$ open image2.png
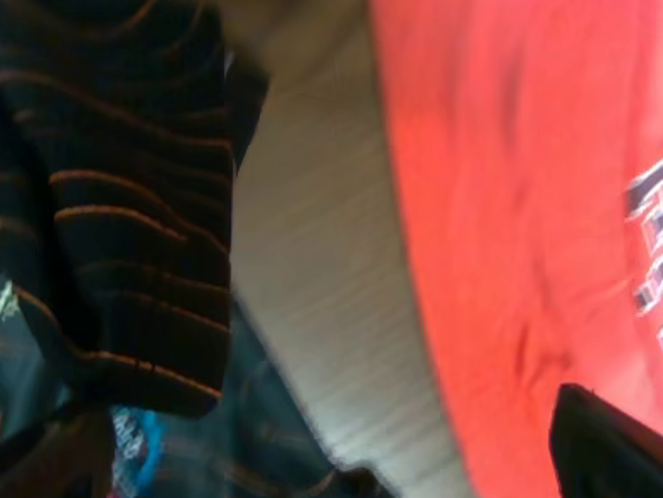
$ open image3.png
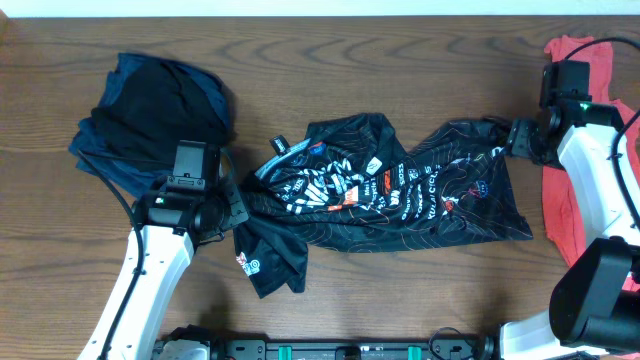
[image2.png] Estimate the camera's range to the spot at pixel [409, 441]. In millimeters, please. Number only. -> 230
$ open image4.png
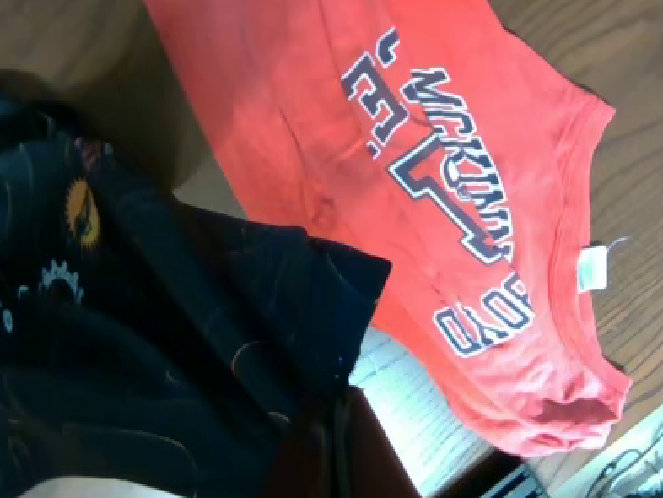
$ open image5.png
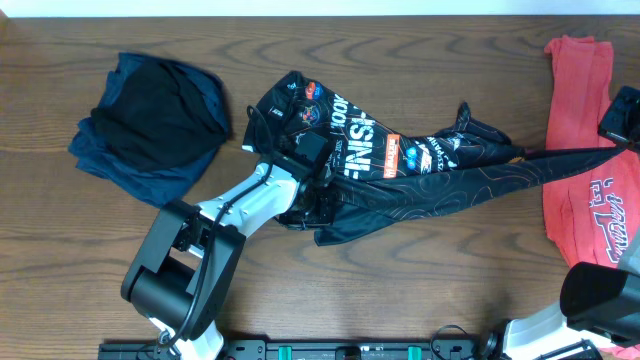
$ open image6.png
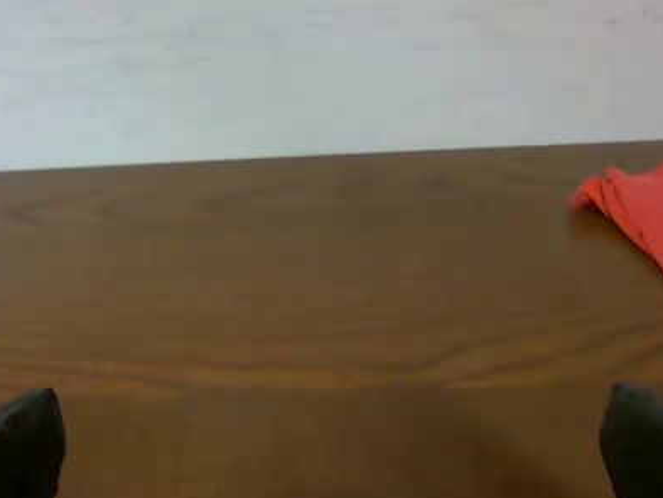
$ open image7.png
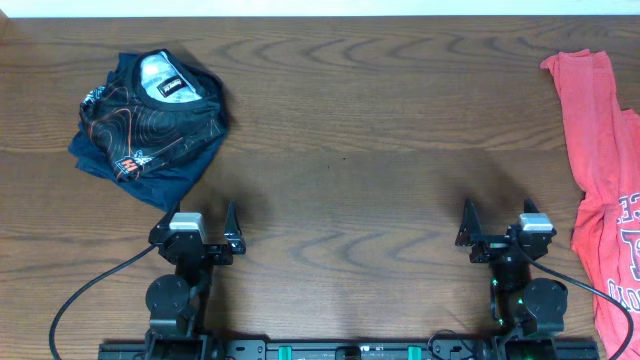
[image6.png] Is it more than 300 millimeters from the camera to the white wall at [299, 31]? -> yes
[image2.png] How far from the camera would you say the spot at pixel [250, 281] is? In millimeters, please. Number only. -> 207
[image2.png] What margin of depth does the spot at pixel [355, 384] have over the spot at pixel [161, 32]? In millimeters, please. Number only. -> 41
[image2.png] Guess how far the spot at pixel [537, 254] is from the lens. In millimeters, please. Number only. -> 218
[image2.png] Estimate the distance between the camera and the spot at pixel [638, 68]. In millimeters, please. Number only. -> 209
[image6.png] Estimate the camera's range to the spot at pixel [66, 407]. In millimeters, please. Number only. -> 321
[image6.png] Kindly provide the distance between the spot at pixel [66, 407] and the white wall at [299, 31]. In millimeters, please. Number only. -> 400
